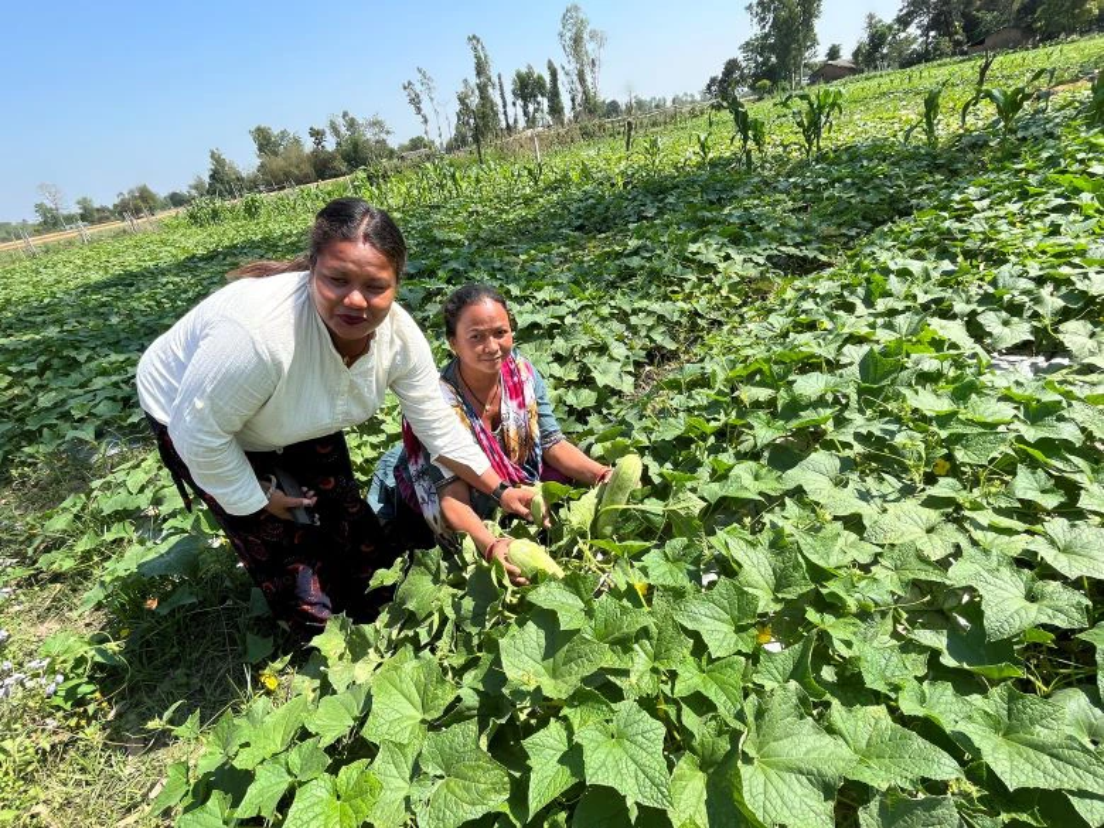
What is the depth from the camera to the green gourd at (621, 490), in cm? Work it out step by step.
Opposite edges: (640, 457), (597, 536)
Physical size across the view ≈ 32.6 cm
Size in pixels = √((640 - 597)² + (536 - 457)²) = 90 px
Focal length ≈ 600 px
Depth = focal length · physical size / size in pixels = 600 · 32.6 / 90 = 217.3 cm
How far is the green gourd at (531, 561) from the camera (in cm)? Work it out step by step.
Opposite edges: (521, 538), (557, 578)
Physical size across the view ≈ 16.7 cm
Size in pixels = √((557 - 521)² + (578 - 538)²) = 54 px
Depth = focal length · physical size / size in pixels = 600 · 16.7 / 54 = 185.6 cm
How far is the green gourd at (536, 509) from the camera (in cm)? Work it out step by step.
Opposite edges: (536, 493), (541, 526)
Physical size across the view ≈ 12.1 cm
Size in pixels = √((541 - 536)² + (526 - 493)²) = 33 px
Depth = focal length · physical size / size in pixels = 600 · 12.1 / 33 = 220.0 cm
